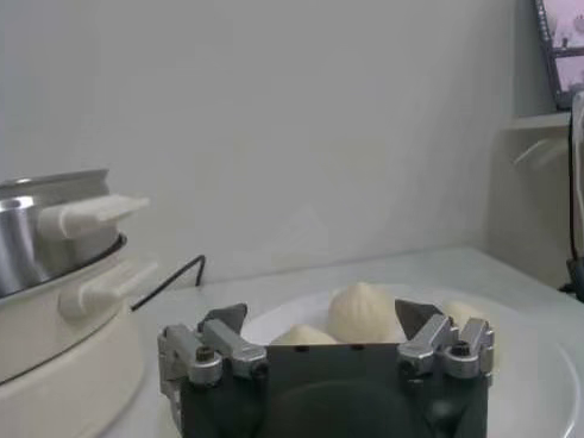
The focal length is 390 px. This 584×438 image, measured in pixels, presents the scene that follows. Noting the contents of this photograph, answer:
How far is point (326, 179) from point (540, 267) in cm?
45.9

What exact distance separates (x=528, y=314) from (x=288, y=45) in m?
0.516

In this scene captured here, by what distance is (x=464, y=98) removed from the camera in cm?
66.2

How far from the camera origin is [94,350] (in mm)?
321

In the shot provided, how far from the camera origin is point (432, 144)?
671 millimetres

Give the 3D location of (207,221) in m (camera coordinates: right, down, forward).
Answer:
(-0.140, 0.005, 0.661)

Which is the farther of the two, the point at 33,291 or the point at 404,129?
the point at 404,129

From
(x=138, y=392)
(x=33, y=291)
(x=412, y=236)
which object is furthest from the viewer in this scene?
(x=412, y=236)

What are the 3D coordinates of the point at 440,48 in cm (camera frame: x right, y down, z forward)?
(25.2, -28.9, 64.5)

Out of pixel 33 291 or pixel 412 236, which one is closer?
pixel 33 291

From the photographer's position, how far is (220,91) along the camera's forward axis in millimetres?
627

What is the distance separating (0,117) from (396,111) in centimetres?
62.6

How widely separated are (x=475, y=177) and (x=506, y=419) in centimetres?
48.6

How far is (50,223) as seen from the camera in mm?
282

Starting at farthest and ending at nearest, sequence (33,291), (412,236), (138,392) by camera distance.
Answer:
(412,236), (138,392), (33,291)

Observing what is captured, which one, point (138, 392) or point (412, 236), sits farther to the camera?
point (412, 236)

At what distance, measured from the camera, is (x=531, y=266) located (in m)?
0.726

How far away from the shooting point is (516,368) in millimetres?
333

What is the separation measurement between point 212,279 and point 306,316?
26.6cm

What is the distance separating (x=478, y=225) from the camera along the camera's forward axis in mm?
703

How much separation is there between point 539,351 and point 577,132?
12.17 inches

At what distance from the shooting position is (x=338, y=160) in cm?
66.1

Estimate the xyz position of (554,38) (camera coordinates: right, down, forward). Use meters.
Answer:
(0.420, -0.288, 0.595)
